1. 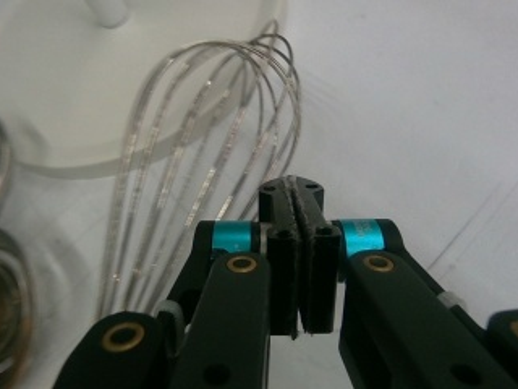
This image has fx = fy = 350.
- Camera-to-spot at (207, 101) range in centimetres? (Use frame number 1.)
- 17.0 centimeters
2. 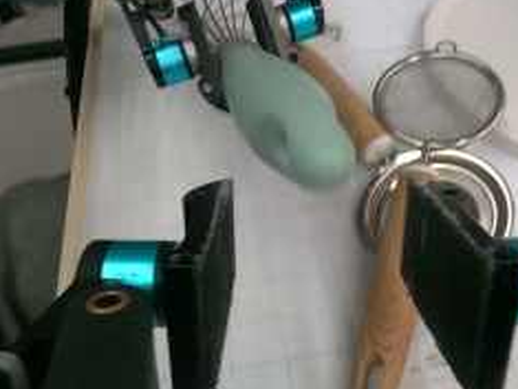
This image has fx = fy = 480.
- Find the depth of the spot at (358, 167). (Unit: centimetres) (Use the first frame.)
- 15.2 centimeters
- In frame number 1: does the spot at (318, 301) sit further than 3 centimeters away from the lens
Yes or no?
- yes
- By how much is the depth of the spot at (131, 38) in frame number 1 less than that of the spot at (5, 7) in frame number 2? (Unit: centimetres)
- 135.2 centimeters
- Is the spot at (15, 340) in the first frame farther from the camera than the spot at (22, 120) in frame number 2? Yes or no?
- no
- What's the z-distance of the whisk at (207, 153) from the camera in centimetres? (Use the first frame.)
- 17.1 centimeters
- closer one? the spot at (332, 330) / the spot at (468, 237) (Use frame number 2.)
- the spot at (468, 237)
